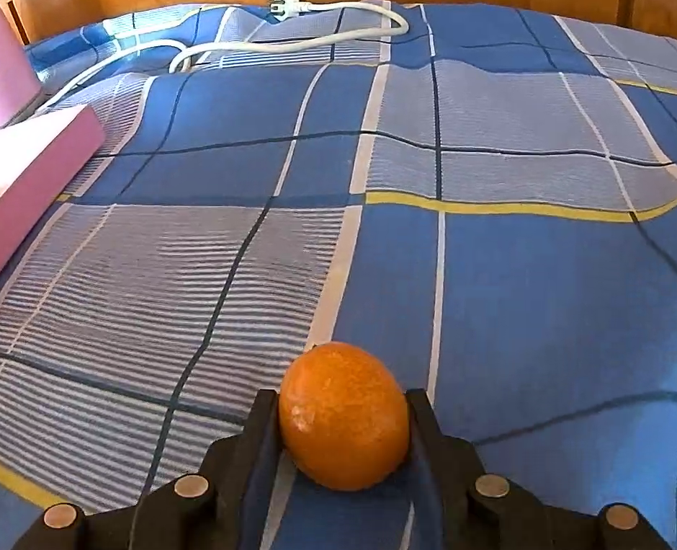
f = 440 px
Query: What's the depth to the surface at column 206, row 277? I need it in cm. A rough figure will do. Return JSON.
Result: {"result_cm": 17}
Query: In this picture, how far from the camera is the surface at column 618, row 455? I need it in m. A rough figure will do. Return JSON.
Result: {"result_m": 0.10}
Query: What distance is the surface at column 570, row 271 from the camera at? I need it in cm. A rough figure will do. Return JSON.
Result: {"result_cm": 15}
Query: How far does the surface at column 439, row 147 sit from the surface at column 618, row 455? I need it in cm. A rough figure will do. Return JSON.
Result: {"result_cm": 17}
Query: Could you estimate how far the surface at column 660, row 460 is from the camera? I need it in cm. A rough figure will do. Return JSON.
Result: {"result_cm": 9}
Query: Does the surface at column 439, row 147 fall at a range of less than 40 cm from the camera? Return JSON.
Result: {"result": true}
